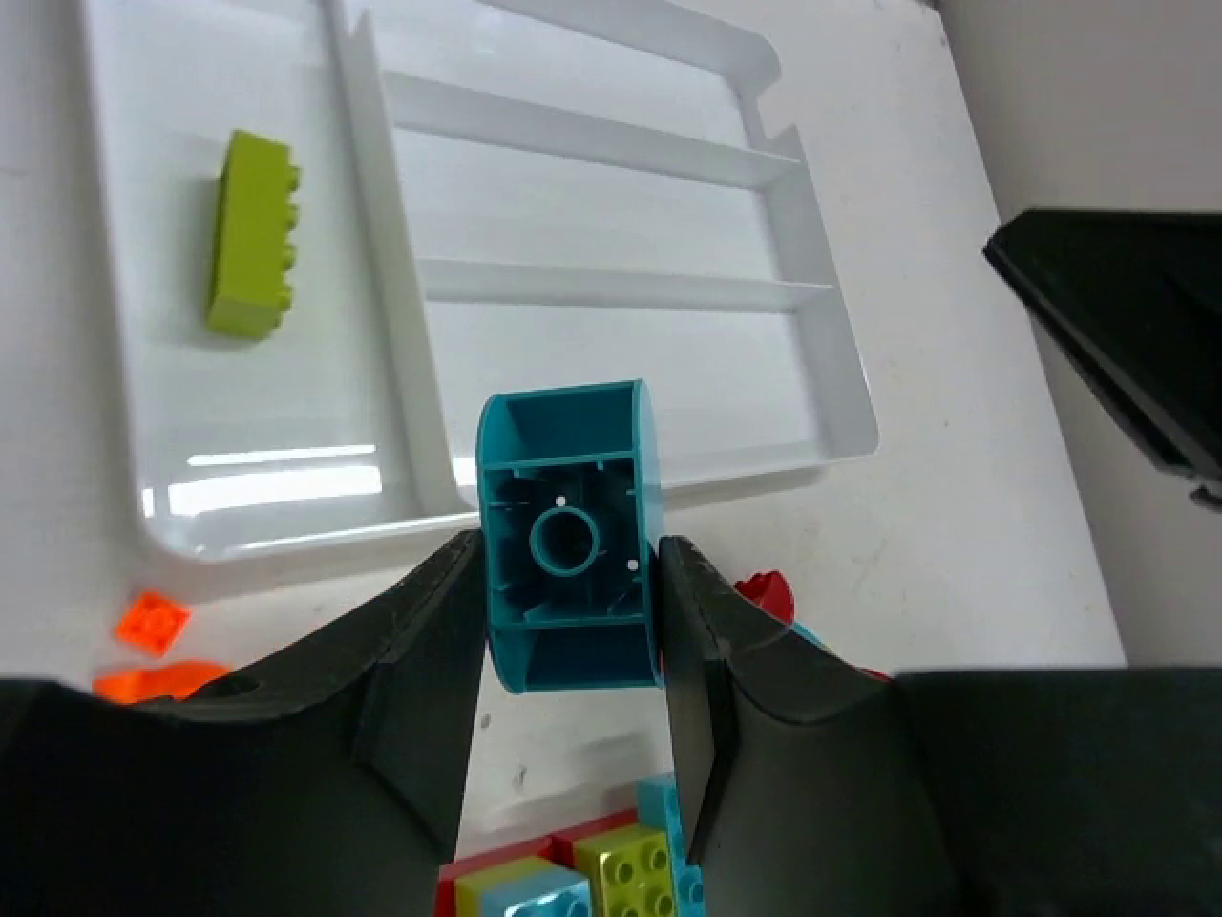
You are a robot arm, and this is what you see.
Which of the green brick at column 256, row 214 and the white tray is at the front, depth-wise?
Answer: The green brick
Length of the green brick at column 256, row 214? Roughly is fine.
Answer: 7 cm
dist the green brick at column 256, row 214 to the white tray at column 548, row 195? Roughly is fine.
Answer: 15 cm
